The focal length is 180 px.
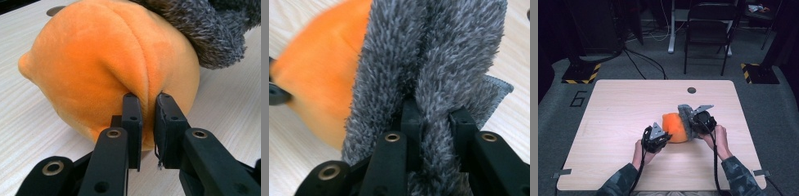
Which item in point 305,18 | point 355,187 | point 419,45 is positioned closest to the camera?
point 355,187

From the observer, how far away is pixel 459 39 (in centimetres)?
7.5

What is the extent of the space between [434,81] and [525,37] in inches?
10.08

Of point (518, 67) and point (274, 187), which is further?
point (518, 67)

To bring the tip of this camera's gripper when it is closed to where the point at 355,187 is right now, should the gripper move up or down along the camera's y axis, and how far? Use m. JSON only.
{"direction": "down", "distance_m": 0.023}

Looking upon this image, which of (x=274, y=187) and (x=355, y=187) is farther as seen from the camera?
(x=274, y=187)

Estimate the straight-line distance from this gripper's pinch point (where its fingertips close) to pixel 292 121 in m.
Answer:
0.161

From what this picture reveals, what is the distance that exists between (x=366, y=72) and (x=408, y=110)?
0.027 m

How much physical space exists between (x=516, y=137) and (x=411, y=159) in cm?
17.2

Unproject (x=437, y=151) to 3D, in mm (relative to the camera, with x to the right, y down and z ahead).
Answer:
(17, 23, 76)

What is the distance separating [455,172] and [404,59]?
0.056 meters

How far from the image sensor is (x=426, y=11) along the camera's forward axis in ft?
0.253

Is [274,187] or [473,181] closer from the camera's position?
[473,181]

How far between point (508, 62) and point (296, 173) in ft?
0.928

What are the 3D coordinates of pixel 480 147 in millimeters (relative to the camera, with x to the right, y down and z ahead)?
(30, 18, 63)

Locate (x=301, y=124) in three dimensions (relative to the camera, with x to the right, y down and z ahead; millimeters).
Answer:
(-104, 28, 198)

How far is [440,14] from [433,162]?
6.5cm

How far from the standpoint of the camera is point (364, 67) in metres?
0.083

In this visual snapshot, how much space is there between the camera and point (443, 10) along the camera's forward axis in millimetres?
75

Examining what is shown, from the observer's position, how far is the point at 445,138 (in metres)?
0.078

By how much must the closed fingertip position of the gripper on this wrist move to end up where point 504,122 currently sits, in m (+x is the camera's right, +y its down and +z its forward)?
(0.104, 0.021, 0.086)

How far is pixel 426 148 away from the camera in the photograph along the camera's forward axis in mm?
79

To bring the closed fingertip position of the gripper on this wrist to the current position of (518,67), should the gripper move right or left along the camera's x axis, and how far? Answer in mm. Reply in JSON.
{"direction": "right", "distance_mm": 144}

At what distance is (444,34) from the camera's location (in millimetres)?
77

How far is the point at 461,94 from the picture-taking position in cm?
8.3

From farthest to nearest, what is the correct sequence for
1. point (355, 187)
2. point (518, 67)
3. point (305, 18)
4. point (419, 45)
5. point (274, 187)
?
point (305, 18), point (518, 67), point (274, 187), point (419, 45), point (355, 187)

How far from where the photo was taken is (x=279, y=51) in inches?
9.27
